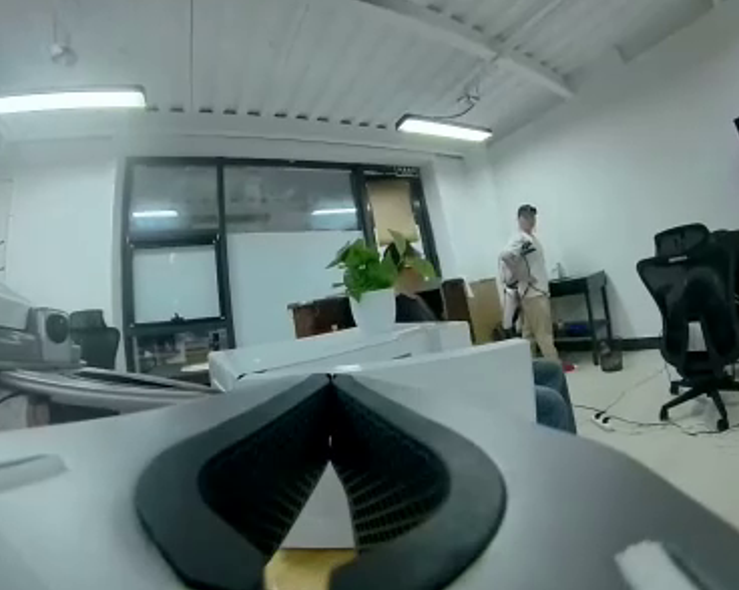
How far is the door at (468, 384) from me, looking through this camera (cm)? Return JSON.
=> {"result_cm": 32.6}
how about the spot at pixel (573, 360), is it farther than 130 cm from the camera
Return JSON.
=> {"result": true}
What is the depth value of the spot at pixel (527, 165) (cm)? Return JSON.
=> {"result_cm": 316.7}
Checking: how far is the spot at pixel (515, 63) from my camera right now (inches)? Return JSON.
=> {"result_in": 77.0}
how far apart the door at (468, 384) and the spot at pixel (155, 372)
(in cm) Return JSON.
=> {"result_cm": 285.7}
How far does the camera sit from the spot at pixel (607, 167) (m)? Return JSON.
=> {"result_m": 2.420}
